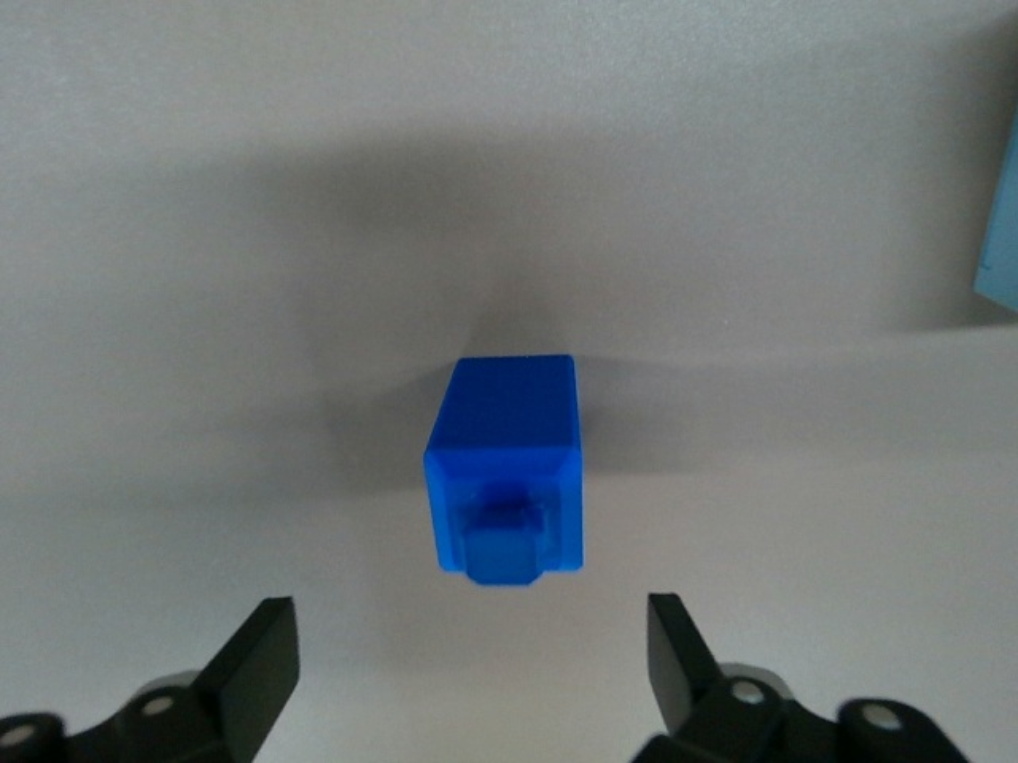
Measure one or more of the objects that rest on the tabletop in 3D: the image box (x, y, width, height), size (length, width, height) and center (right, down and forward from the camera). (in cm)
- blue plastic block: [425, 356, 159, 229], [4.4, 4.2, 8.2], [0.1, 2.5, 20.6] cm

